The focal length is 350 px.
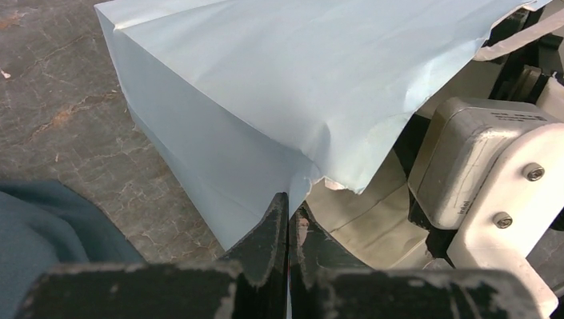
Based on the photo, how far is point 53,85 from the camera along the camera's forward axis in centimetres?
32.0

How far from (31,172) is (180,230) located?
0.439ft

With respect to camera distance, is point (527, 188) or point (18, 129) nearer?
point (527, 188)

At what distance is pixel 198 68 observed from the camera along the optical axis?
18.9cm

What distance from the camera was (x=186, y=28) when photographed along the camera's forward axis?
0.216 metres

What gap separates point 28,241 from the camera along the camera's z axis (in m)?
0.210

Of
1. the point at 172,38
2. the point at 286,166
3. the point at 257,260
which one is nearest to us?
the point at 257,260

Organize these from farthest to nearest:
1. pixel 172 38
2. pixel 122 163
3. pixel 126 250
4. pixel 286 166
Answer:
pixel 122 163, pixel 126 250, pixel 172 38, pixel 286 166

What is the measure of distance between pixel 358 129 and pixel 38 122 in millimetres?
305

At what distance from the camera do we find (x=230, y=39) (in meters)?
0.198

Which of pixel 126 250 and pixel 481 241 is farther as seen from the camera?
pixel 126 250

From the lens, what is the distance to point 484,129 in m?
0.094

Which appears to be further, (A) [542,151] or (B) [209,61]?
(B) [209,61]

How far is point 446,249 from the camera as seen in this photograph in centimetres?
11.9

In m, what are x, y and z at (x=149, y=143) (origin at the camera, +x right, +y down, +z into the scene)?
(-0.128, -0.015, 0.337)

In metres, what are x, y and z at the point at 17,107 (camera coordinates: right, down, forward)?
(-0.231, -0.045, 0.306)

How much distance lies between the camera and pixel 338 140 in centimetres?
12.7

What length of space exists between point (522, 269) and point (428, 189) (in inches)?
1.53

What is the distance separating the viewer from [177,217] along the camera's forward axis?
13.00 inches

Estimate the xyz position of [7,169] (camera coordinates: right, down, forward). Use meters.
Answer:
(-0.229, 0.008, 0.294)

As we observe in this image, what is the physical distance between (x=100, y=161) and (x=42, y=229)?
10.6 centimetres

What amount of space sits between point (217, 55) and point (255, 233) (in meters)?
0.124

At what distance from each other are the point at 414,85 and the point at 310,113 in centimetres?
4.1
